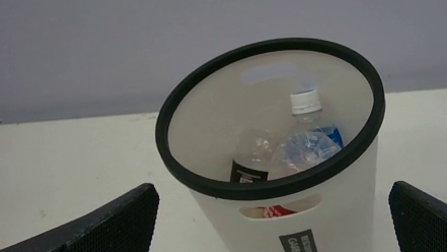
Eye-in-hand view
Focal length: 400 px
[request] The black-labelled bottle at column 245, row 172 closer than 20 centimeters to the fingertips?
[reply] no
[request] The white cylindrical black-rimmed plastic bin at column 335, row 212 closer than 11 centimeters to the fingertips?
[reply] no
